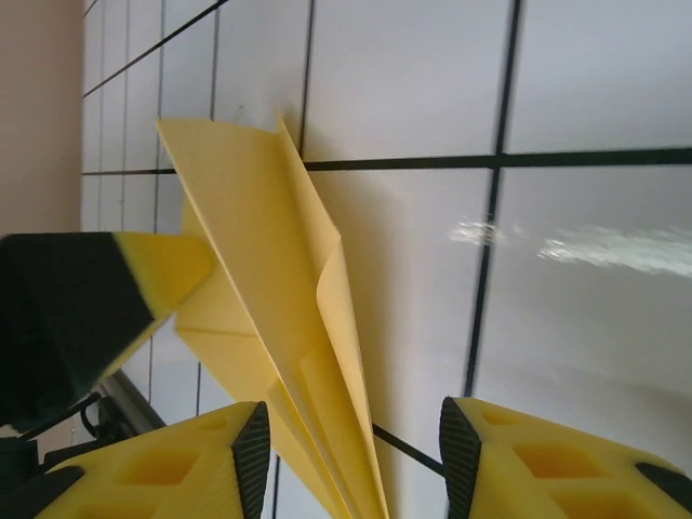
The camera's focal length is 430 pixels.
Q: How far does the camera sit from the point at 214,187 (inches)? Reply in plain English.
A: About 6.1 inches from the camera.
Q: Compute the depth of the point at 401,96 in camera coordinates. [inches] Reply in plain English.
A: About 6.0 inches.
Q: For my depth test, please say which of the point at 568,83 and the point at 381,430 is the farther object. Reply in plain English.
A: My answer is the point at 381,430.
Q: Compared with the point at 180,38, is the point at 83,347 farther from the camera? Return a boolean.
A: False
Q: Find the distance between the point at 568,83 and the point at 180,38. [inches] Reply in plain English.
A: Close to 11.3 inches.
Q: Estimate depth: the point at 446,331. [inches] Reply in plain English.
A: I'd estimate 5.5 inches.
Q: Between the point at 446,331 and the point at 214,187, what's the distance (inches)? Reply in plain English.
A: Best guess: 3.8 inches.
